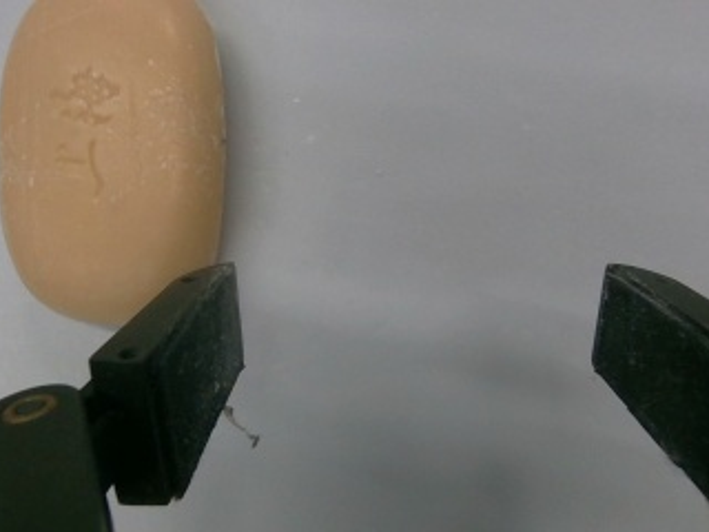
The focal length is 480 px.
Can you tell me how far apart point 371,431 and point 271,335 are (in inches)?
1.49

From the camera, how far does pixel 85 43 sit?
0.382 ft

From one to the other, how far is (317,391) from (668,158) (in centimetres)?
11.4

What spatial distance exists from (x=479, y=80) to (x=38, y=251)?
120 millimetres

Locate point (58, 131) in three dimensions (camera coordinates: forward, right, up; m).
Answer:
(0.116, -0.069, 0.031)

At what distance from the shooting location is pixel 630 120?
4.93 inches

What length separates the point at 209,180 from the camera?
12.0cm

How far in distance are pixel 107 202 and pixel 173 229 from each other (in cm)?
1.6

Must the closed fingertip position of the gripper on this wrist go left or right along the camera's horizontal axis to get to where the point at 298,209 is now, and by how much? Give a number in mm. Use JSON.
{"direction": "left", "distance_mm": 30}

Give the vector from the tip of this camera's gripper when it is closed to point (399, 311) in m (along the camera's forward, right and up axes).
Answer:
(0.020, -0.002, -0.006)

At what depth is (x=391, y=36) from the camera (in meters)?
0.133

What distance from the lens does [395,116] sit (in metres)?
0.133

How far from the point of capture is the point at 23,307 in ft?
0.472

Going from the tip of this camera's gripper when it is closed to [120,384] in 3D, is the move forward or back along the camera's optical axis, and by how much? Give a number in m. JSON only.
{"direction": "back", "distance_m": 0.045}

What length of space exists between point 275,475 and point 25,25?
0.131 m

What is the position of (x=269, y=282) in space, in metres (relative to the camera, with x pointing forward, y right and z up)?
(0.136, -0.023, -0.005)

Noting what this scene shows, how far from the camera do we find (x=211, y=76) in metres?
0.122

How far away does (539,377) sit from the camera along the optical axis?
127 mm

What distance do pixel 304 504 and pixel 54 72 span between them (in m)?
0.126

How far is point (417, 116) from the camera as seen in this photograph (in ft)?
0.433

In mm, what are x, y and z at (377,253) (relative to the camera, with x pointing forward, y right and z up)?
(132, 7, 3)

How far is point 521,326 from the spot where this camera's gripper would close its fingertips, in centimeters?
3.6
